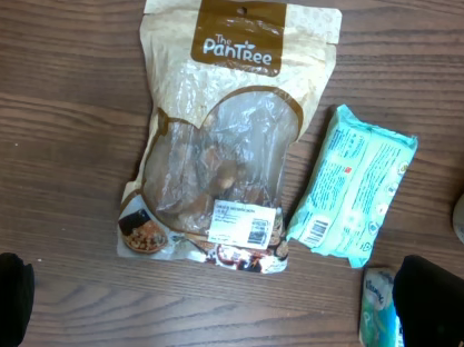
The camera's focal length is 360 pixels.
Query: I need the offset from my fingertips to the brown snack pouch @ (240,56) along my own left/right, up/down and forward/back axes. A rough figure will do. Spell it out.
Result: Right: three centimetres, then up: one centimetre, then forward: twenty-one centimetres
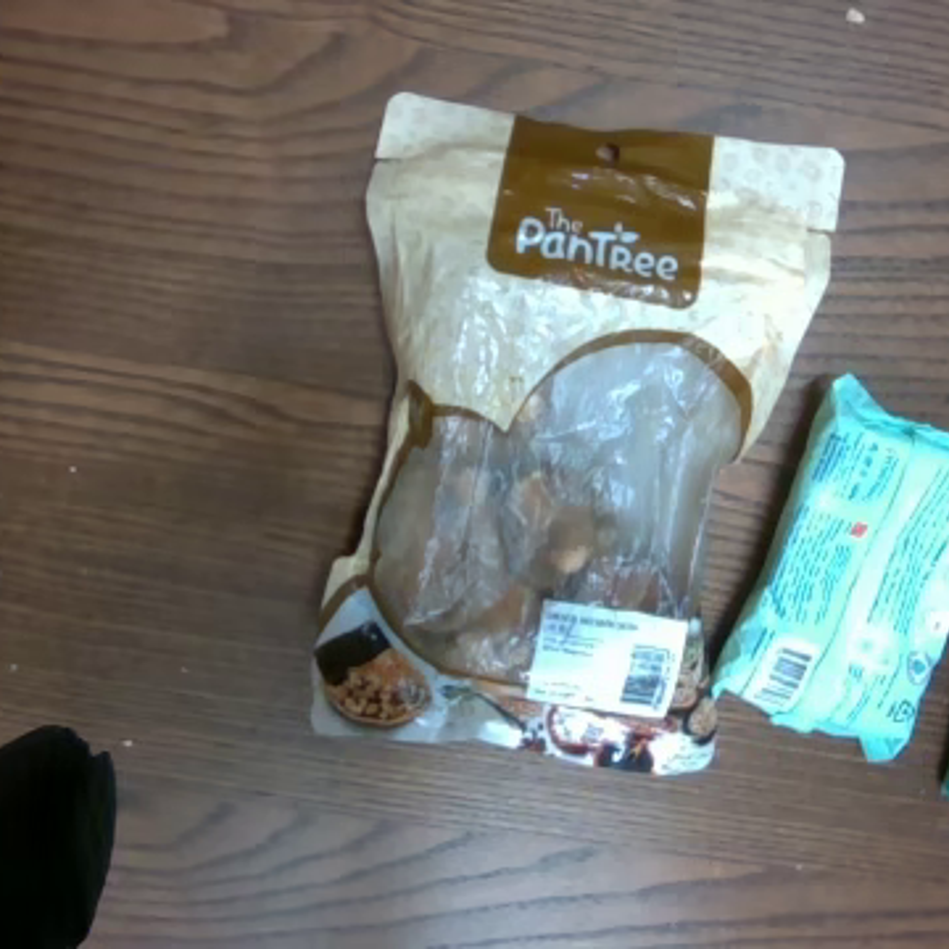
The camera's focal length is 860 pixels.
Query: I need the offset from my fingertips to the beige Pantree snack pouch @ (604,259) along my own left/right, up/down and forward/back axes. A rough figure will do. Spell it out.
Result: Right: three centimetres, then up: one centimetre, then forward: twenty-one centimetres
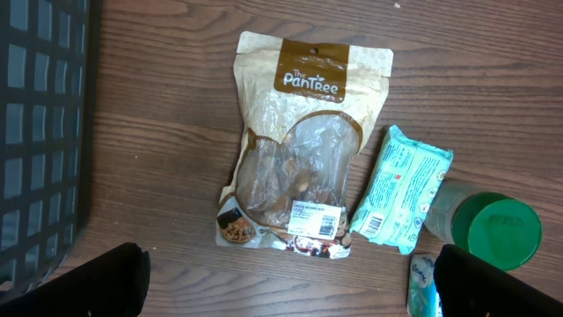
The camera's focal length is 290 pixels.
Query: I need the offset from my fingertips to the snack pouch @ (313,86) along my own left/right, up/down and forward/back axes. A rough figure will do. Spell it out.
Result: Right: three centimetres, then up: one centimetre, then forward: twenty-one centimetres
